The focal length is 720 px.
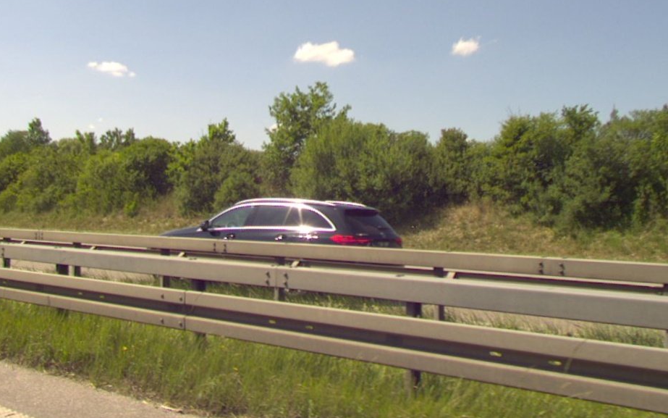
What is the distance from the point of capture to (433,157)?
3762cm

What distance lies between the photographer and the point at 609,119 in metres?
32.9

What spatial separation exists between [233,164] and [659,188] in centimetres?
2481

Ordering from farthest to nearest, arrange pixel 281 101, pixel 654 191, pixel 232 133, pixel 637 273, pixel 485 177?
1. pixel 232 133
2. pixel 281 101
3. pixel 485 177
4. pixel 654 191
5. pixel 637 273

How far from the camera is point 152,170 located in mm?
49326

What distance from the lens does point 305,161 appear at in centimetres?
3782

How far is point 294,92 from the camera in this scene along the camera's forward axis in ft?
140

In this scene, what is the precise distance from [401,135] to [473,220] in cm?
668

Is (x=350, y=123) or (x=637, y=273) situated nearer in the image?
(x=637, y=273)

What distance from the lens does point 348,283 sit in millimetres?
8179

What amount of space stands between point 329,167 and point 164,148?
17030 millimetres

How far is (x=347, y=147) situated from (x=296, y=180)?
3214 millimetres

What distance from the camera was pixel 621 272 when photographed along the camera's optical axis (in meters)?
6.19

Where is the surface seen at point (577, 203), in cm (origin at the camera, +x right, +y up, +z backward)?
(984, 27, -3069)

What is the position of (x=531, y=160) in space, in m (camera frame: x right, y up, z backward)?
(8.80, 2.16, -33.58)

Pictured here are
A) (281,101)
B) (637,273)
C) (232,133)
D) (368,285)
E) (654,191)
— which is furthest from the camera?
(232,133)

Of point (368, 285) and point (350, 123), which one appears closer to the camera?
point (368, 285)

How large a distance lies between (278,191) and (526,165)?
15907 mm

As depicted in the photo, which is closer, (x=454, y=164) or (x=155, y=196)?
(x=454, y=164)

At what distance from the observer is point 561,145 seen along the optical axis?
32.9 metres

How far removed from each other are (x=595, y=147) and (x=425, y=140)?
9533mm

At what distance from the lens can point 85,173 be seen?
181 feet

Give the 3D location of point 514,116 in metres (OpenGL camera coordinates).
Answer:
(8.48, 4.29, -35.17)
